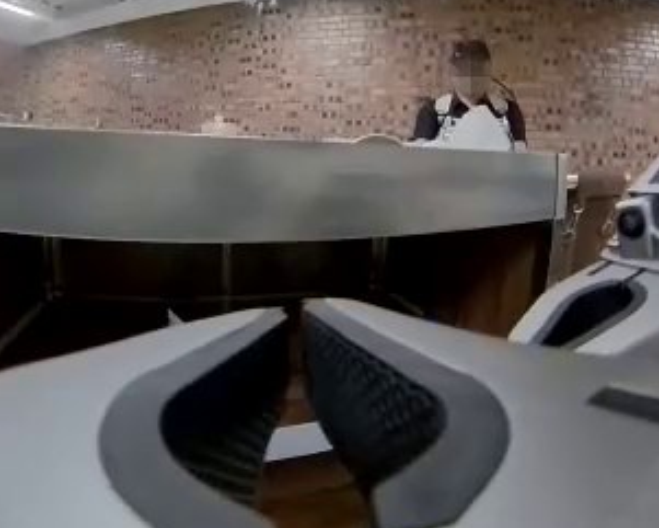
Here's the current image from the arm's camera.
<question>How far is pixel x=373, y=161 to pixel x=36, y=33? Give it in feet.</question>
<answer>15.1</answer>
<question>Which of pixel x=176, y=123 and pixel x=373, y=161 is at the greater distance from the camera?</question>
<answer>pixel x=176, y=123</answer>
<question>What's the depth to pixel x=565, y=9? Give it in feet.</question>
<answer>5.6</answer>
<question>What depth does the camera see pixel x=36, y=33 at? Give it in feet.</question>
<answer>7.4</answer>
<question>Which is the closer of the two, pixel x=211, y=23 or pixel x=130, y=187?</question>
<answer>pixel x=130, y=187</answer>
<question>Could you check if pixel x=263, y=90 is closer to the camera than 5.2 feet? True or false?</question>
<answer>False</answer>
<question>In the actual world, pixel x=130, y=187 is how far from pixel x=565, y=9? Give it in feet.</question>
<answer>9.6</answer>
